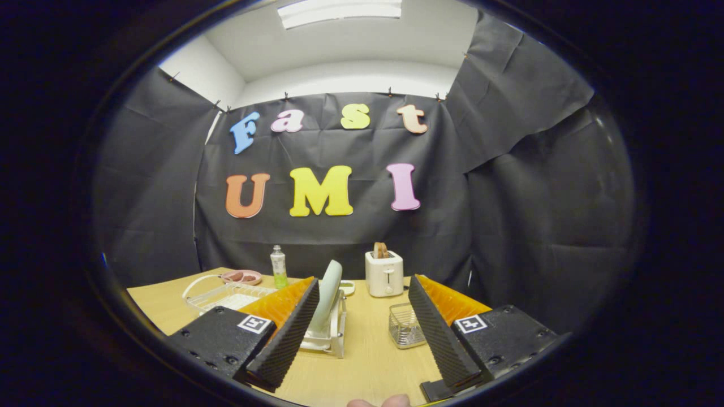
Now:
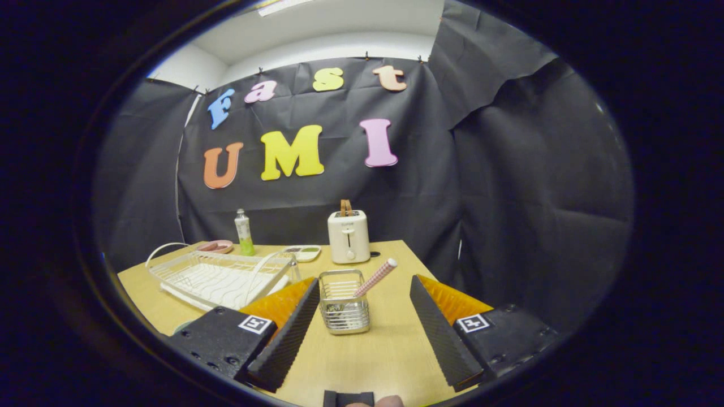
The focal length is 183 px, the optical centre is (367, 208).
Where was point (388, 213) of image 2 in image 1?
[409, 252]
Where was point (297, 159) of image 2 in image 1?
[327, 199]
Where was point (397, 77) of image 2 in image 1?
[418, 118]
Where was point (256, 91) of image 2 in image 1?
[283, 120]
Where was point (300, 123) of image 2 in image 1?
[330, 162]
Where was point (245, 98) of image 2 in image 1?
[272, 126]
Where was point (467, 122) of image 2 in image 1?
[482, 168]
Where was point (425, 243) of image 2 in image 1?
[441, 276]
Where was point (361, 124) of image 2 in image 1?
[387, 168]
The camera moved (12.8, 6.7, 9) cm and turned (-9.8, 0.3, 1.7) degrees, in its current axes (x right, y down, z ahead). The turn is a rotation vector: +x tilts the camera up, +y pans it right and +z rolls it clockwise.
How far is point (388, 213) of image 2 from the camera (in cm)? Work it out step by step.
Same point in image 1: (409, 252)
Lens distortion: too large to triangulate
Depth by eye: about 90.1 cm
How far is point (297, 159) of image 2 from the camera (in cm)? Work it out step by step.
Same point in image 1: (327, 199)
Lens distortion: too large to triangulate
Depth by eye: about 83.5 cm
